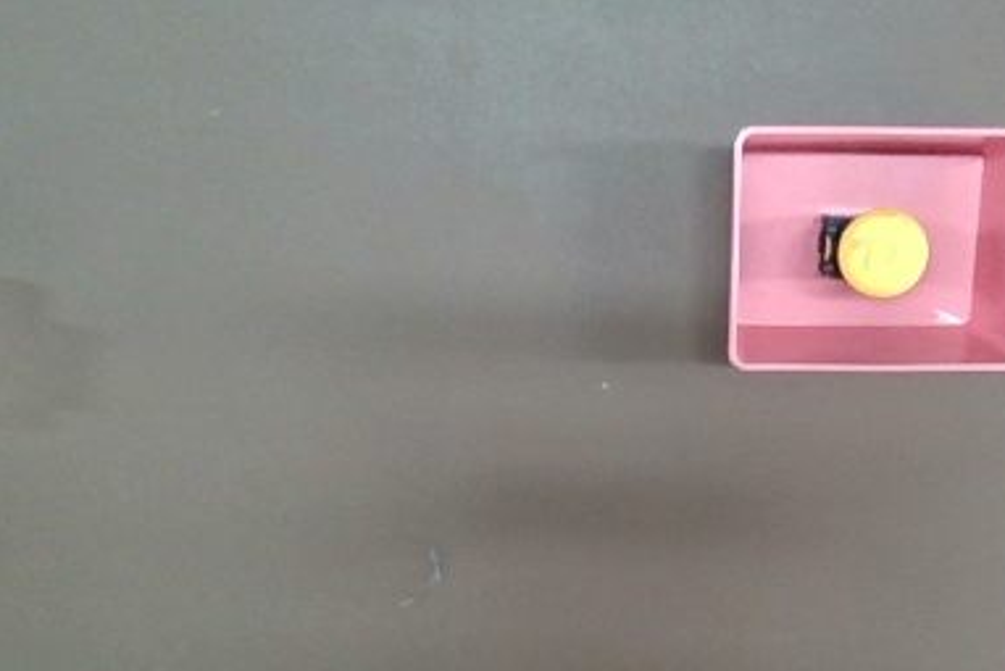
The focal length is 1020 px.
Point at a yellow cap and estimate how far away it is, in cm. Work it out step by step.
Position in the image: (882, 246)
Edge pixels: (840, 252), (927, 252)
Size in pixels = 927 - 840 = 87 px
Actual size ≈ 3.8 cm
Distance = focal length * actual size / size in pixels = 1020 * 3.8 / 87 = 44.6 cm
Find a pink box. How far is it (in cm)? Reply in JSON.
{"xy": [977, 188], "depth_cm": 52.0}
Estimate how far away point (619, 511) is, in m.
0.562
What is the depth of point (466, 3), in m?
0.492
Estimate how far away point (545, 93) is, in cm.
50.4
